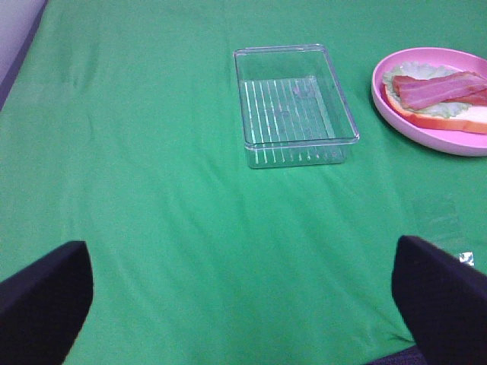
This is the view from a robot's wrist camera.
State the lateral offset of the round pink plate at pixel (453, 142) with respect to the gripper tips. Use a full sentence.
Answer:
I need to move sideways to line up with the round pink plate, and the move is 0.257 meters to the right.
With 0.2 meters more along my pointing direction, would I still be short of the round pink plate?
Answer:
yes
